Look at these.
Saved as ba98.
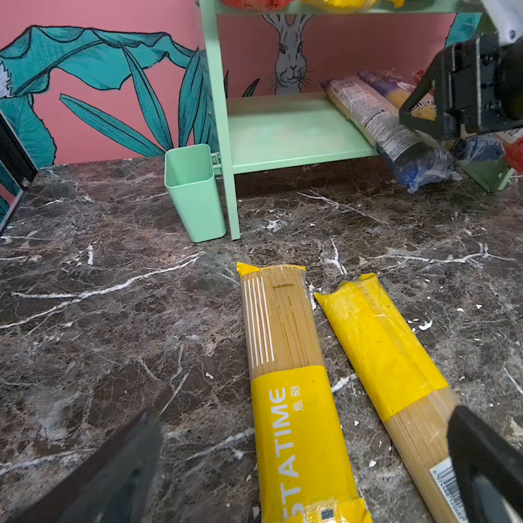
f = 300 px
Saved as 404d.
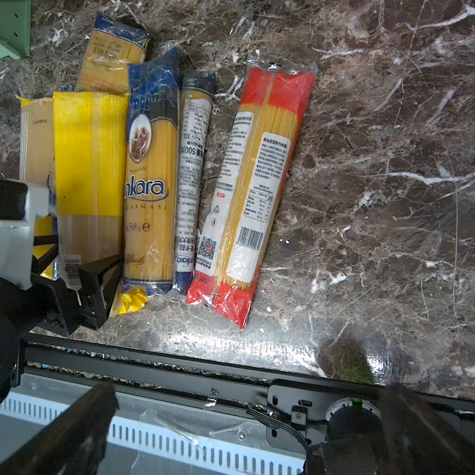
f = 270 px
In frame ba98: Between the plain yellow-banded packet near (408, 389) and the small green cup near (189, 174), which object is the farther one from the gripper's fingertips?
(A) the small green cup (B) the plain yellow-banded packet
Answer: A
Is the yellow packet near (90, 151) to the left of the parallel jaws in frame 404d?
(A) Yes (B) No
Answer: A
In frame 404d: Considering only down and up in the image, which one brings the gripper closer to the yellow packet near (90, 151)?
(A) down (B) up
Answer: B
